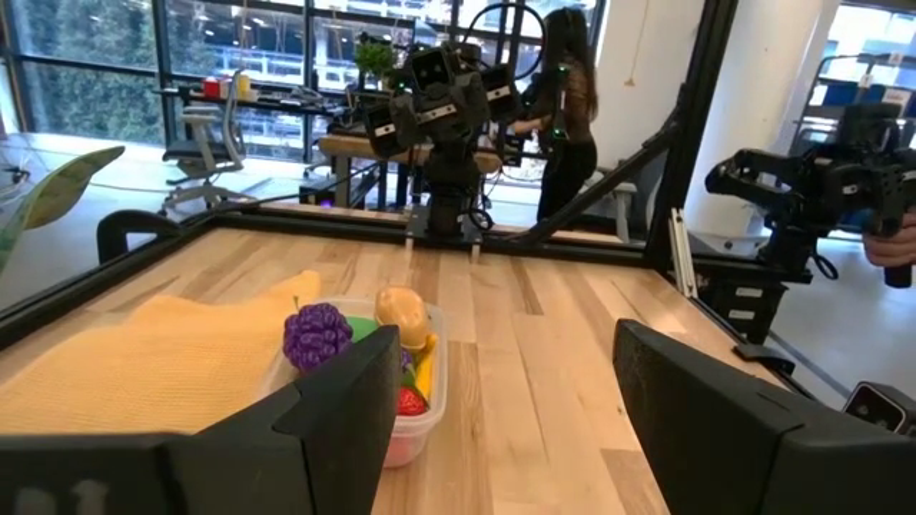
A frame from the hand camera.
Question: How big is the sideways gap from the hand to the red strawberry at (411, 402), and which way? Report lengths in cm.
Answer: Left 4.4 cm.

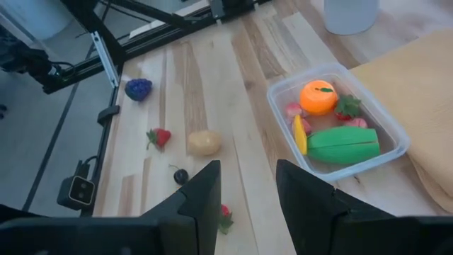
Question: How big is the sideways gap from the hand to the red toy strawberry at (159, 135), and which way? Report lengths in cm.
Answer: Left 13.6 cm.

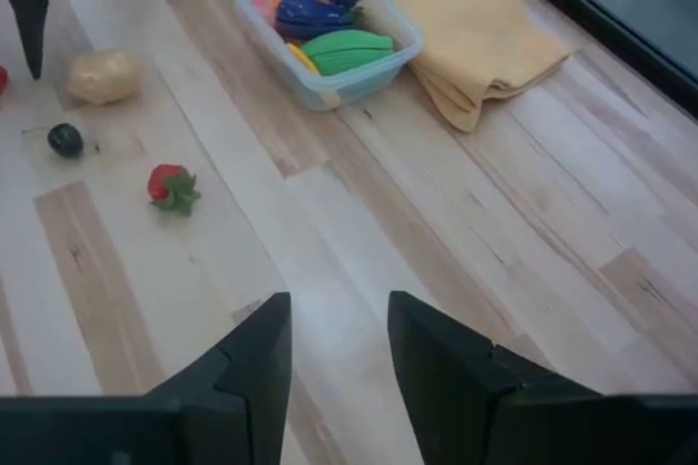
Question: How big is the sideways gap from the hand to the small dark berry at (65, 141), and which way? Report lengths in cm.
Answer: Left 19.2 cm.

